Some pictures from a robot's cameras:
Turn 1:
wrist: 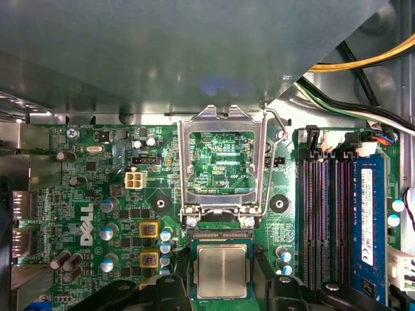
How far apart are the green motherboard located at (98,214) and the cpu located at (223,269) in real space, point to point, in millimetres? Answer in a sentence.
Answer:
The green motherboard located at (98,214) and the cpu located at (223,269) sit about 84 mm from each other.
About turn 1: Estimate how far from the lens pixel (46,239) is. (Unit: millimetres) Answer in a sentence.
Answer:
From the lens, pixel (46,239) is about 159 mm away.
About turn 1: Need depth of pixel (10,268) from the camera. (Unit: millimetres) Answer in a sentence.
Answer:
Along the camera's viewing axis, pixel (10,268) is 110 mm out.
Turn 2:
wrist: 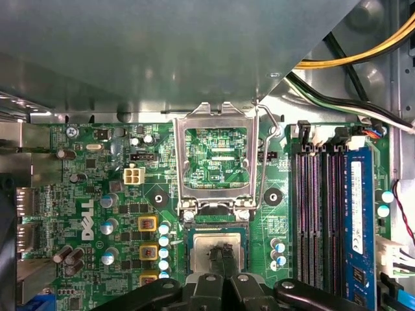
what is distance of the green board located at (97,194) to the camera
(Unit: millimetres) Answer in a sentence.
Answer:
From the viewpoint of this photo, the green board located at (97,194) is 167 mm away.
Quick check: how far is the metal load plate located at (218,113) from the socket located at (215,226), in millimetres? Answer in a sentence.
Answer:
The segment joining the metal load plate located at (218,113) and the socket located at (215,226) has a length of 72 mm.
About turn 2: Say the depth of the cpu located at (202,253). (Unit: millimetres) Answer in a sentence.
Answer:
Relative to the camera, the cpu located at (202,253) sits at a depth of 162 mm.
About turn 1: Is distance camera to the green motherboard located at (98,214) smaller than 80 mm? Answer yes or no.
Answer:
no
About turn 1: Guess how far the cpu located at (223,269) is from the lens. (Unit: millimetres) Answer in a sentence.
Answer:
The distance between the camera and the cpu located at (223,269) comes out to 149 mm.
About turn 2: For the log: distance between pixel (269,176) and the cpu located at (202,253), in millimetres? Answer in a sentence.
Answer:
Measured in 3D, the distance from pixel (269,176) to the cpu located at (202,253) is 66 mm.
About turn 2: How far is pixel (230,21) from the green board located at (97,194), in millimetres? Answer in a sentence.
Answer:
Between pixel (230,21) and the green board located at (97,194), the distance is 142 mm.
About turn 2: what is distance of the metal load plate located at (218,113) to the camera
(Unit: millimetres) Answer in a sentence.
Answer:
The metal load plate located at (218,113) is at a depth of 144 mm.
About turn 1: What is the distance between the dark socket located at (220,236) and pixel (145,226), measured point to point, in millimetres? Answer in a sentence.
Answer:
Taking depth into account, the dark socket located at (220,236) and pixel (145,226) are 46 mm apart.
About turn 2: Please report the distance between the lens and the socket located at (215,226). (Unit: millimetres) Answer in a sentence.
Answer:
The picture puts the socket located at (215,226) at a depth of 166 mm.
